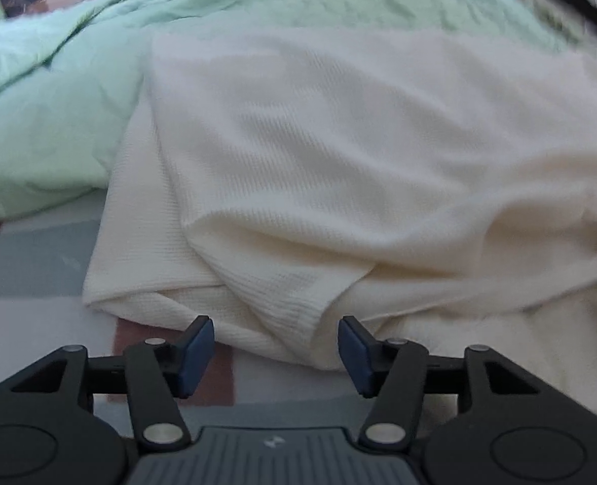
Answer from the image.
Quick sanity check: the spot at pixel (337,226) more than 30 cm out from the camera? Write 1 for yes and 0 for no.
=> 0
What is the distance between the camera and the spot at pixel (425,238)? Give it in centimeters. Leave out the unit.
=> 18.1
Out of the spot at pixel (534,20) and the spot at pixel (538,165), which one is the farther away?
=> spot at pixel (534,20)
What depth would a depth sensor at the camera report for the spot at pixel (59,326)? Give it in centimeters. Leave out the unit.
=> 19.9
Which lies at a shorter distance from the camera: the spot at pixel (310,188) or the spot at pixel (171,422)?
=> spot at pixel (171,422)
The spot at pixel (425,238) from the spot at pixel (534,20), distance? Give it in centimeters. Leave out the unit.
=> 58.8
